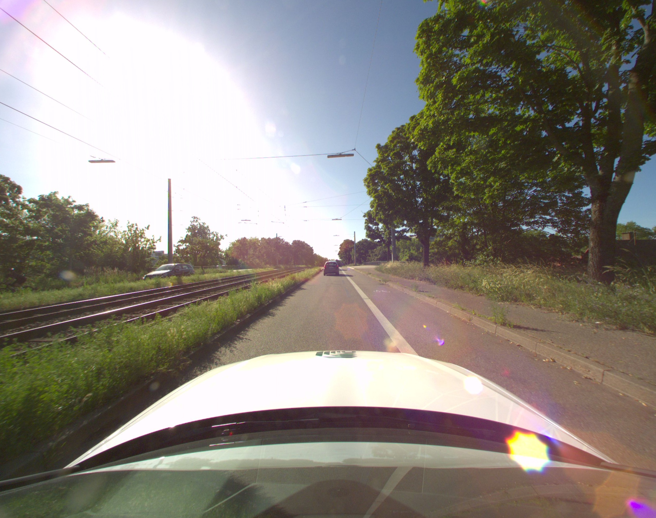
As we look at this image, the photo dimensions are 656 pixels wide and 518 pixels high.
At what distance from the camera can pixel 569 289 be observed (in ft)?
19.9

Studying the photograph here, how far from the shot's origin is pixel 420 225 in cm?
1690

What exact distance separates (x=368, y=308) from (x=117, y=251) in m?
32.1

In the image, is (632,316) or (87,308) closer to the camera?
(632,316)

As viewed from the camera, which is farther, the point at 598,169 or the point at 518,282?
the point at 518,282

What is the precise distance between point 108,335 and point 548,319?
8365 millimetres

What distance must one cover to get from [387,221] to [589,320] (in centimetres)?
1282

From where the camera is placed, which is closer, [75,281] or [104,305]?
[104,305]

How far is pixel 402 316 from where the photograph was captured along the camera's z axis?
6625mm

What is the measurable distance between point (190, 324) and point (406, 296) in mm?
8195

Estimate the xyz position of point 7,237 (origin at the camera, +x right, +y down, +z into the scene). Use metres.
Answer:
(-24.57, -1.53, 18.54)

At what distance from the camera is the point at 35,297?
855 cm

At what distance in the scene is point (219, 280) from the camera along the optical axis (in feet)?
63.1

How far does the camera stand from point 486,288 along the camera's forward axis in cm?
844

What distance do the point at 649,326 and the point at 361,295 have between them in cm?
767

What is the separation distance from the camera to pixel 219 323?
16.8ft

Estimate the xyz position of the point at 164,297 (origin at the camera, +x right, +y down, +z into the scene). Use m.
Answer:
(-6.96, 1.62, 10.19)

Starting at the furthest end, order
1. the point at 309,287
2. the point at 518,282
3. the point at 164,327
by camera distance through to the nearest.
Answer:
the point at 309,287 → the point at 518,282 → the point at 164,327

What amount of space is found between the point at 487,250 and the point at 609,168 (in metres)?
13.6

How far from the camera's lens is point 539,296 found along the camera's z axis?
6562mm

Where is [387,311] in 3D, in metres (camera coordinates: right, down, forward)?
(1.63, 1.57, 7.27)

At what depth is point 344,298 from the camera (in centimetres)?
987

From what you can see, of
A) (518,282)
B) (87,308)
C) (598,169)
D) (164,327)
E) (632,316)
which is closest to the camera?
(164,327)
